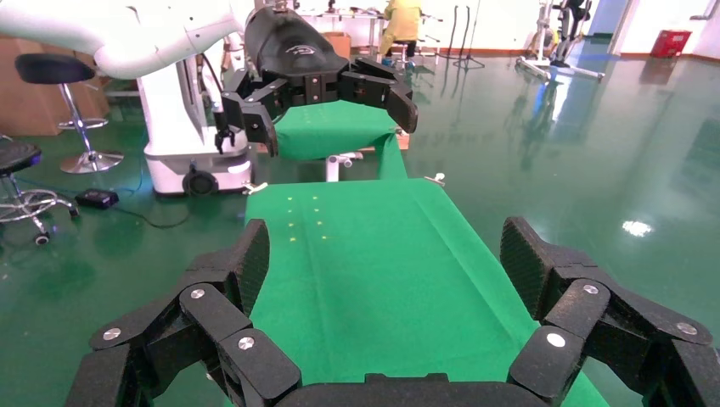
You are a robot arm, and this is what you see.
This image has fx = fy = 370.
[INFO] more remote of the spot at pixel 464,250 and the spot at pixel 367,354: spot at pixel 464,250
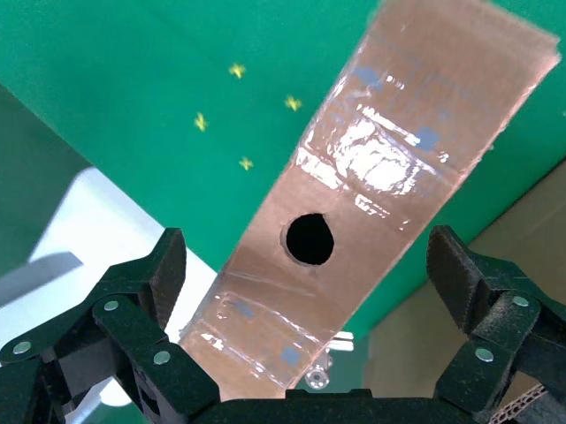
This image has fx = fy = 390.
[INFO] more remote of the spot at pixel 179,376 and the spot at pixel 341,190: spot at pixel 341,190
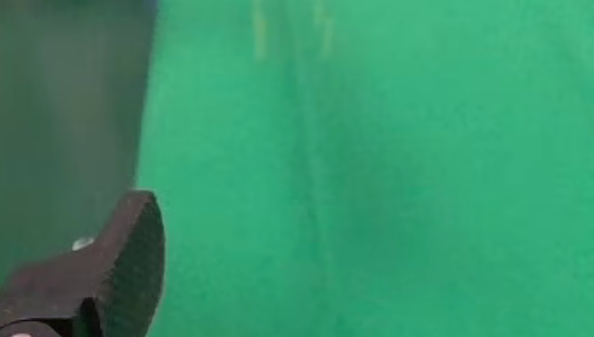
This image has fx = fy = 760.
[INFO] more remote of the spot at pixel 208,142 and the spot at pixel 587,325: spot at pixel 208,142
